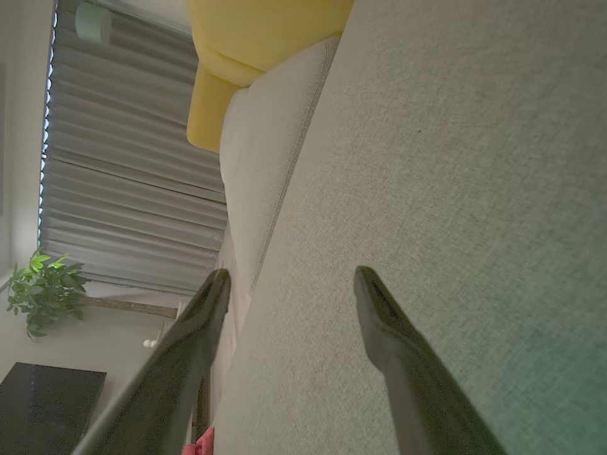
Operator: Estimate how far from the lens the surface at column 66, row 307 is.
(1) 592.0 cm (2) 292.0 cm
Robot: (2) 292.0 cm
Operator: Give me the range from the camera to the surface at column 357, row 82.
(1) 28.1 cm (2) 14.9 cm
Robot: (1) 28.1 cm
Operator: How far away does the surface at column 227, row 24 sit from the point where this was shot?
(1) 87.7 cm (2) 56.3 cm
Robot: (1) 87.7 cm
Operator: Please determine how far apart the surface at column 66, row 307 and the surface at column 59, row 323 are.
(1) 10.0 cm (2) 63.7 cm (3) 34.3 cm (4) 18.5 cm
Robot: (4) 18.5 cm
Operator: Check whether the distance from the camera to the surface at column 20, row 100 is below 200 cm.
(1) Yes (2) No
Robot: (2) No
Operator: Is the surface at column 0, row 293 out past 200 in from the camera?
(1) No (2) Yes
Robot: (1) No
